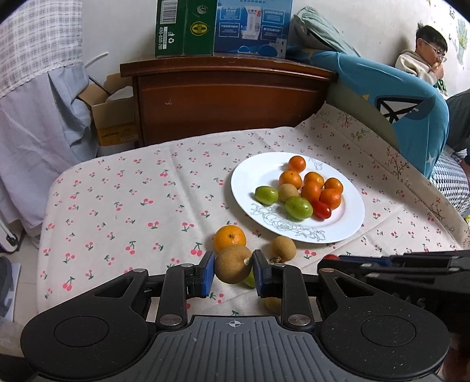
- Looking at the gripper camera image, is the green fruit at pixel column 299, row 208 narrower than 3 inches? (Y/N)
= Y
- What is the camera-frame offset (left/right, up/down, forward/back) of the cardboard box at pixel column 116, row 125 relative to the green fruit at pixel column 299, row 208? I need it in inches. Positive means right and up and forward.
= -15.9, +8.7, +9.8
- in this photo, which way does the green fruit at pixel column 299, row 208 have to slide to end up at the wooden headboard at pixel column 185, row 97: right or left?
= left
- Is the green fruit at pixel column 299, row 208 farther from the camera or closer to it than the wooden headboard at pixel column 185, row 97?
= closer
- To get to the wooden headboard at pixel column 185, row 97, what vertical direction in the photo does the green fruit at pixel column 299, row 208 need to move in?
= up
